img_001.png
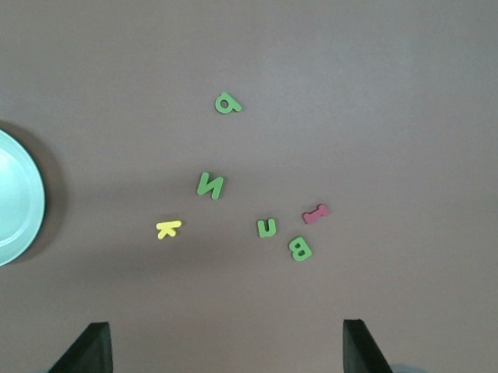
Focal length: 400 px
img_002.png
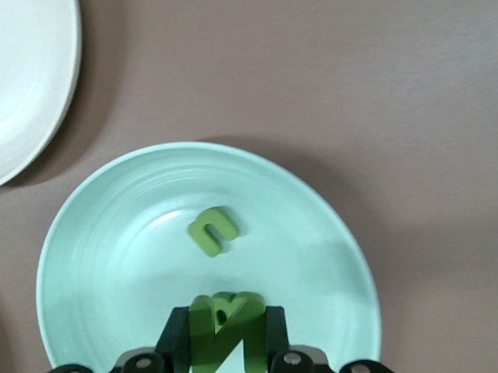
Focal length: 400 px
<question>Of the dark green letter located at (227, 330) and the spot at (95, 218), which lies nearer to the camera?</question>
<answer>the dark green letter located at (227, 330)</answer>
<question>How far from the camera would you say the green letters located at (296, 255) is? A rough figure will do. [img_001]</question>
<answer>~54cm</answer>
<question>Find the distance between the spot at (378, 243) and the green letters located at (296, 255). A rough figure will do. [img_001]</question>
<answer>~12cm</answer>
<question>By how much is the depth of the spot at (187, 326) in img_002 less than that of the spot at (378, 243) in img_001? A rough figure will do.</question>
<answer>40cm</answer>
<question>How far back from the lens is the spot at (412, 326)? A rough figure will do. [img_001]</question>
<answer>~56cm</answer>
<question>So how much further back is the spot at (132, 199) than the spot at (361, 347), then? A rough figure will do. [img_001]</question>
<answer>~41cm</answer>
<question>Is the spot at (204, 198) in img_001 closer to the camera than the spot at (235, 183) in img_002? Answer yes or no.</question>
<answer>no</answer>
